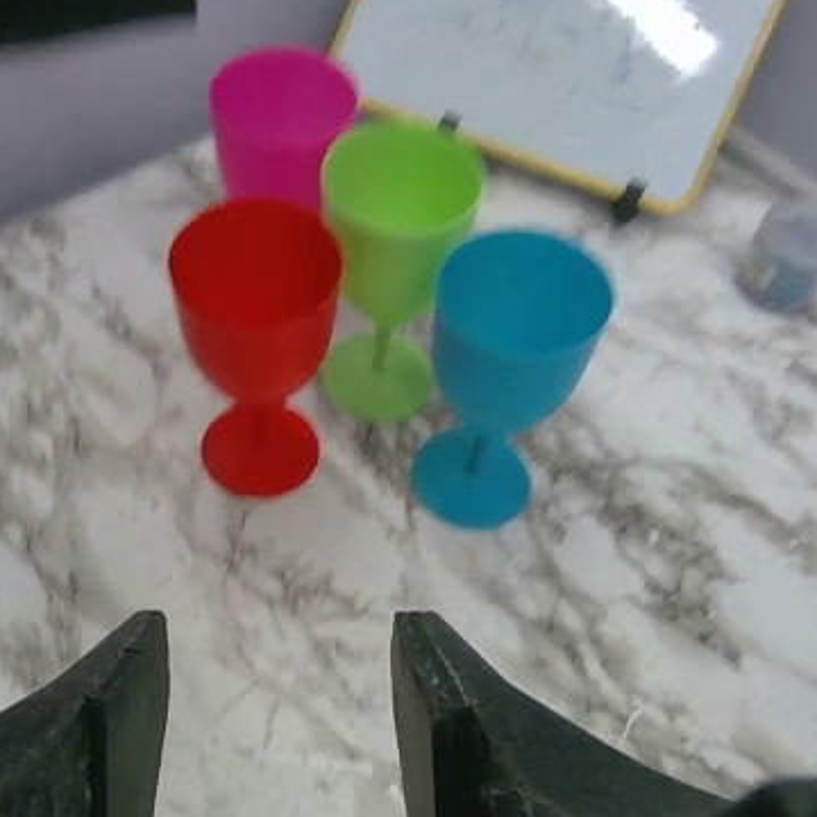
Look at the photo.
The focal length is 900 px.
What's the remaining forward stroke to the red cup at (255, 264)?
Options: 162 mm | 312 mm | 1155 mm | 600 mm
312 mm

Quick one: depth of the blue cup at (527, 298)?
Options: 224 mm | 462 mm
462 mm

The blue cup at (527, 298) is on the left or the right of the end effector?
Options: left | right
right

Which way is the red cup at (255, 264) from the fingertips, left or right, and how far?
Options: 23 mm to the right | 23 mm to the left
23 mm to the left

